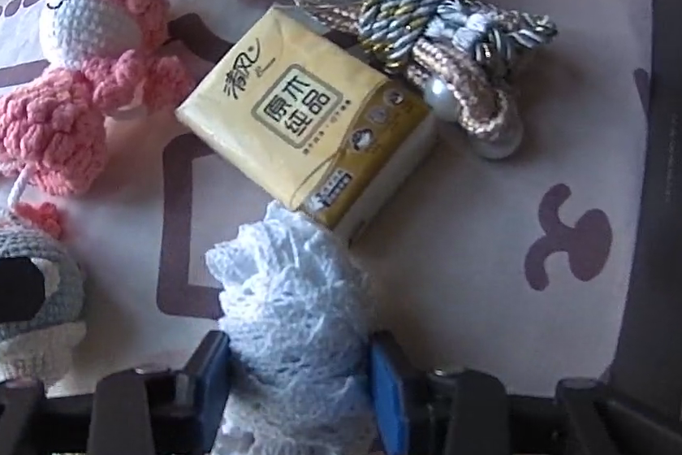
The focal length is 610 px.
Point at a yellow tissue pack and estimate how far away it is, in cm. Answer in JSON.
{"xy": [330, 136], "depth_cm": 18.8}
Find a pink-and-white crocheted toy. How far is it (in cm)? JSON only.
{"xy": [104, 19], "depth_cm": 21.1}
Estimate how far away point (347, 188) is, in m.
0.182
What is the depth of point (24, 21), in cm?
28.2
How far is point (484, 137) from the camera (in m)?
0.183
